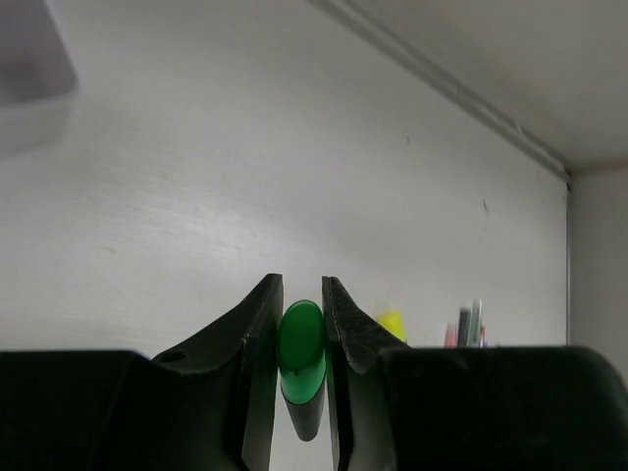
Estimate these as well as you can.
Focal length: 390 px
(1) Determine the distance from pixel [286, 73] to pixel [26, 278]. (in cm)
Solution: around 25.9 centimeters
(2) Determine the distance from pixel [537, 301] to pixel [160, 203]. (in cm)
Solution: around 56.5 centimeters
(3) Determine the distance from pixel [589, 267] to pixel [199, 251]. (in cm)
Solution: around 72.0 centimeters
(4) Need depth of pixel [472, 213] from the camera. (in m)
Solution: around 0.505 meters
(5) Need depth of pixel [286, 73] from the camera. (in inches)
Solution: around 13.8 inches
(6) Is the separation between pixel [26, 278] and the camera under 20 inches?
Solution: yes
